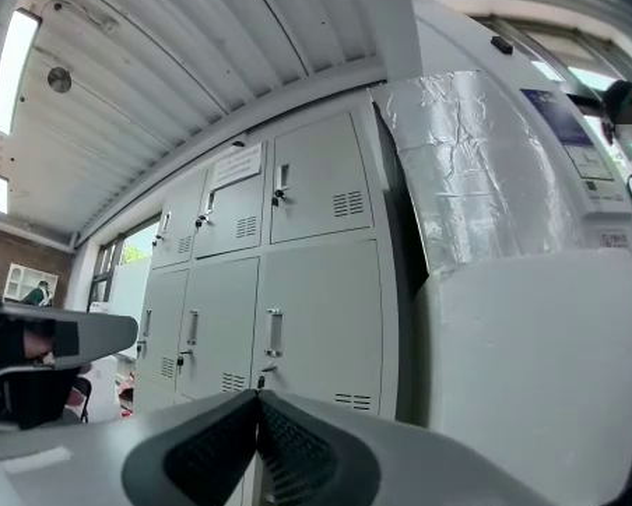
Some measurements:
The distance from the camera to the lockers seen at x=278, y=256 is 51.8 cm.
The distance between the lens and the spot at pixel x=97, y=140 is 129.4 cm.
The depth of the spot at pixel x=137, y=190 is 186.7 cm.
The range from the camera to the spot at pixel x=292, y=263 is 49.8 cm.
The spot at pixel x=285, y=109 is farther from the camera than the spot at pixel x=87, y=327 by 136.5 cm.
The distance of the lockers seen at x=278, y=256 from the spot at pixel x=306, y=362 is about 25.8 cm.
Looking through the camera, the spot at pixel x=309, y=106 is about 141.7 cm away.
